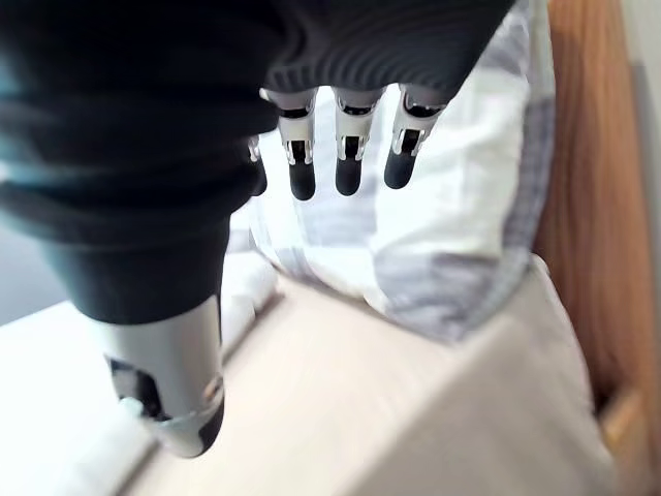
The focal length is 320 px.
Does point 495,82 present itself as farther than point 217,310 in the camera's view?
Yes

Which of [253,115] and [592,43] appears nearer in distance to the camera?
[253,115]

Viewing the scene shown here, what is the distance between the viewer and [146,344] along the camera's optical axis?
7.3cm

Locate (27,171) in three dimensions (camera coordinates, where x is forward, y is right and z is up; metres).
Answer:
(0.050, -0.044, 0.014)

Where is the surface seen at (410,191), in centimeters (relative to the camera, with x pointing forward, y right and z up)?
(41.7, 12.2, 9.2)

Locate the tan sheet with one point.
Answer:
[392, 413]

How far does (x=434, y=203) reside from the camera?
0.393 m

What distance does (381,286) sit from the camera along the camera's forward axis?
459mm

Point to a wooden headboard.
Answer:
[589, 207]

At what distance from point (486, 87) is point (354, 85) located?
14.07 inches

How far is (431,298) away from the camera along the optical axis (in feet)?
1.318

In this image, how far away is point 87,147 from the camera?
4.8cm

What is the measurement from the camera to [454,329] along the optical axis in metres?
0.391

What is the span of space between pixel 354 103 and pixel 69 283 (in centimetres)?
12.9

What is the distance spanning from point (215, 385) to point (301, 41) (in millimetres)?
84

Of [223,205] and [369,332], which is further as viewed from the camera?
[369,332]

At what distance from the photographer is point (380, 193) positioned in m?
0.461

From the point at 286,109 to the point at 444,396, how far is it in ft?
1.098

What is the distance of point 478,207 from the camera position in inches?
14.54
